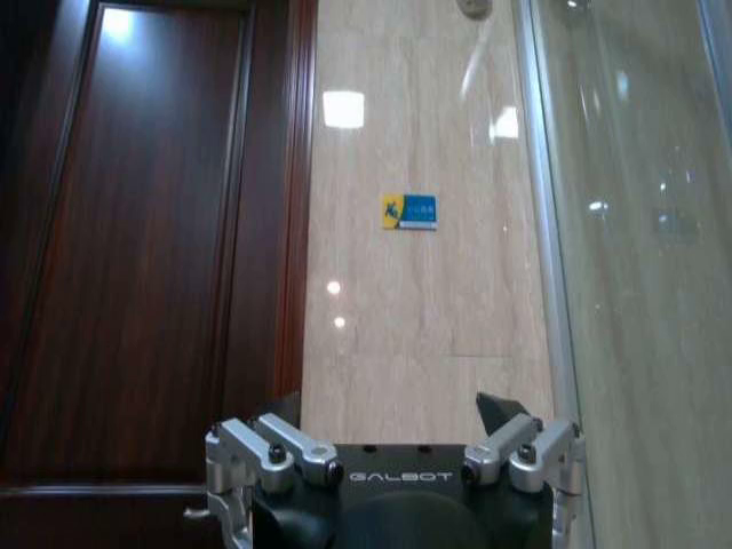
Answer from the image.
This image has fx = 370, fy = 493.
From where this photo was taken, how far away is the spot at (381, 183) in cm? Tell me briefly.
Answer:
Roughly 84.4 centimetres.
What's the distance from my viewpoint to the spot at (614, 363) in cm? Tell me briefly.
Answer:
The depth is 65.4 centimetres.
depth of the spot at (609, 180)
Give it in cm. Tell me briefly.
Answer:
I'd say 70.9 centimetres.
